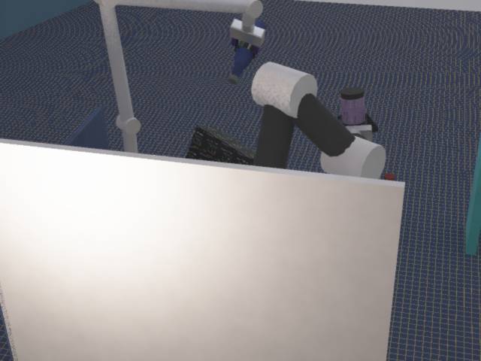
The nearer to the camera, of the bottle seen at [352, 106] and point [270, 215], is point [270, 215].
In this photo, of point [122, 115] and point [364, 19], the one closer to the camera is point [122, 115].
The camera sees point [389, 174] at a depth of 2.1 metres.
